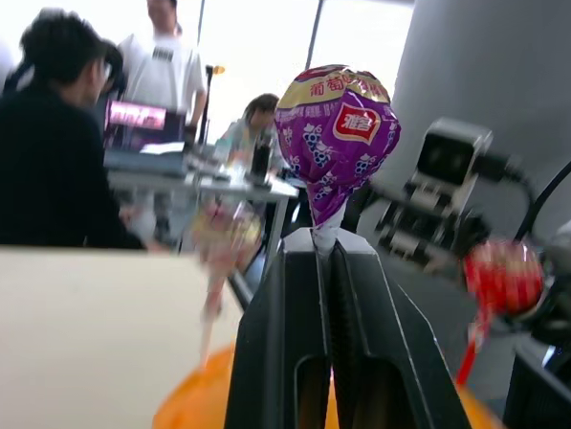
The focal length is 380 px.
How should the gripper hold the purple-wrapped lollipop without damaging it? Hold it gently by its thin stick, and avoid squeezing the candy head so it doesn't crack.
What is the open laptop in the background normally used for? A laptop is normally used for computing tasks such as writing, programming or browsing the web.
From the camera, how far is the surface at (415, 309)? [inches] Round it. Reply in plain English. Estimated at 3 inches.
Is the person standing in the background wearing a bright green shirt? No, the standing person is wearing a white T-shirt.
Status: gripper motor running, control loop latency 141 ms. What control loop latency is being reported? The reported control loop latency is 141 ms.
